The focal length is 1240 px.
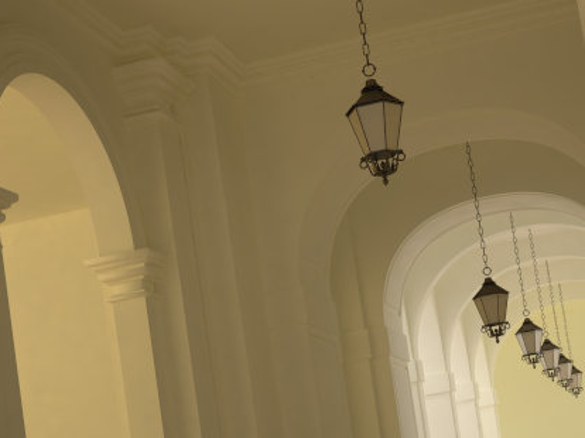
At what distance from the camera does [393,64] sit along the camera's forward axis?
14.3 m

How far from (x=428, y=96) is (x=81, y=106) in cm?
412

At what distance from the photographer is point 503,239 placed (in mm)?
26814

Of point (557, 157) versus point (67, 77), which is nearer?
point (67, 77)

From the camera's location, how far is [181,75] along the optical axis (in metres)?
13.4

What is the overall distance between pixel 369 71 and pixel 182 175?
253 centimetres

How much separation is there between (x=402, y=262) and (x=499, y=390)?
70.9 ft

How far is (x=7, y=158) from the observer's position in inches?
673

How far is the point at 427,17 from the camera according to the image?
45.8 ft

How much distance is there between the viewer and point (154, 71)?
510 inches

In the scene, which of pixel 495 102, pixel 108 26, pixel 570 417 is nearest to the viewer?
pixel 108 26

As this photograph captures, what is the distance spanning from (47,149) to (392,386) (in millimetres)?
5909

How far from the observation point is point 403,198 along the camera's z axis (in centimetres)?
1863

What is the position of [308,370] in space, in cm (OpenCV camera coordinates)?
(18, 171, 1390)

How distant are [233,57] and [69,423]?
783cm

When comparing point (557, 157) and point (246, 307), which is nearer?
point (246, 307)

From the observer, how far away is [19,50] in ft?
35.9

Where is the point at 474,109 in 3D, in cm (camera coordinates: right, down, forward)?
(201, -119, 1397)

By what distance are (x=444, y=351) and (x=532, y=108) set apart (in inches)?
552

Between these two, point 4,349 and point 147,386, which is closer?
point 4,349

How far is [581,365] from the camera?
3894 cm

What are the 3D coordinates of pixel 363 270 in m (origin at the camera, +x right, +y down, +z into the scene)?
(1.07, 0.78, 18.59)

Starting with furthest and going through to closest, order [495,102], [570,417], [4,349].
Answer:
1. [570,417]
2. [495,102]
3. [4,349]
